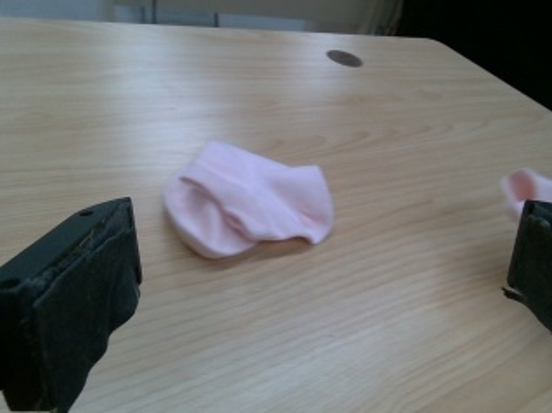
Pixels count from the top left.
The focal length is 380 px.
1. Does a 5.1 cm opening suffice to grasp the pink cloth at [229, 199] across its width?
nope
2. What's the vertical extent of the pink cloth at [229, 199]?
Its top is 2.6 cm up.
